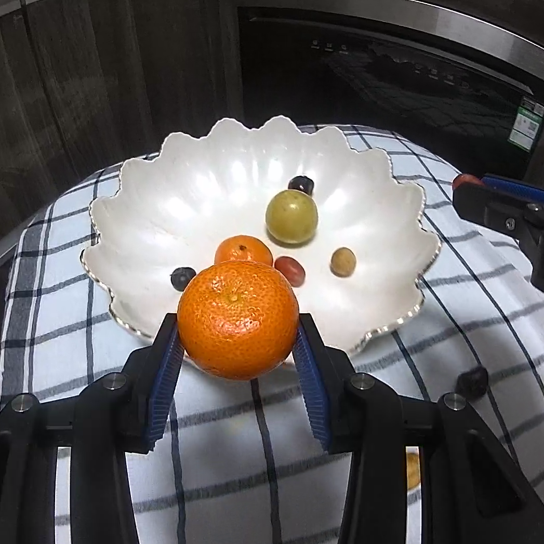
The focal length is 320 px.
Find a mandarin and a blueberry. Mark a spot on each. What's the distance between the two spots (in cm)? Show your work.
Mandarin: at (236, 309), depth ~ 9.9 cm
Blueberry: at (300, 181), depth ~ 32.1 cm
Offset in the image plane ~ 10.5 cm
Depth offset = 32.1 - 9.9 = 22.2 cm
Total distance = sqrt(offset in the image plane**2 + depth offset**2) = sqrt(10.5**2 + 22.2**2) = 24.6 cm
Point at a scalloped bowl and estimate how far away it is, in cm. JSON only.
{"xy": [208, 190], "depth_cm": 33.9}
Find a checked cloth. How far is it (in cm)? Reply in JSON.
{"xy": [239, 483], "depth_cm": 16.1}
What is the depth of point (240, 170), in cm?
34.9
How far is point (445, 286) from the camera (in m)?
0.250
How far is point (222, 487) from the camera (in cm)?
15.9
